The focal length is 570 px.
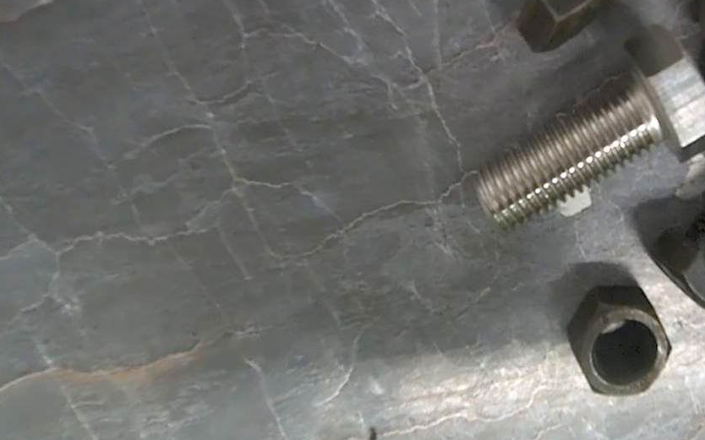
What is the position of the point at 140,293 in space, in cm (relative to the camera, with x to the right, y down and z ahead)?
(-4.2, 1.4, 14.3)

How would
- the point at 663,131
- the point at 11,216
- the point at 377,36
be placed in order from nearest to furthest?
the point at 663,131
the point at 377,36
the point at 11,216

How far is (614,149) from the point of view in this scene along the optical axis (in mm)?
99

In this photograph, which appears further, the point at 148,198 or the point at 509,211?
the point at 148,198

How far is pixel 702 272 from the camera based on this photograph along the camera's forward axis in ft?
0.33

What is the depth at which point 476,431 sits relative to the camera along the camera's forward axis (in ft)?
0.45

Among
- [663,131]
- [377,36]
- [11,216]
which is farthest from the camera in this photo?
[11,216]

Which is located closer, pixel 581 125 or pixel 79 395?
pixel 581 125

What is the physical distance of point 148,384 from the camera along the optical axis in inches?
5.86

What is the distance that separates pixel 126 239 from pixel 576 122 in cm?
9.7

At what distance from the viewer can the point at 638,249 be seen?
11.8 centimetres

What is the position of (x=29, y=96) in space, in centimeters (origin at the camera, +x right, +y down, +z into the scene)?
(-6.0, -2.4, 13.6)

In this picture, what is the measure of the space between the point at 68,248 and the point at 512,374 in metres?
0.10

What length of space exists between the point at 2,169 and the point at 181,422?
62 millimetres

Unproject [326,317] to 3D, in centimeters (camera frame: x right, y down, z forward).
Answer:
(-0.4, 2.0, 13.7)

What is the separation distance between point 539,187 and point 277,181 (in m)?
0.06

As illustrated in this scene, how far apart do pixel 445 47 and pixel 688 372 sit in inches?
3.63

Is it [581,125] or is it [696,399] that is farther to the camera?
[696,399]

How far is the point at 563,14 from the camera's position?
91 millimetres

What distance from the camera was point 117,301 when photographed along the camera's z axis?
145 millimetres

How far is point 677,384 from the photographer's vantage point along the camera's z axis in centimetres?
12.5

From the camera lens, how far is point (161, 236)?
0.14 m

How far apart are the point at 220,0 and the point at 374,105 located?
0.116 feet
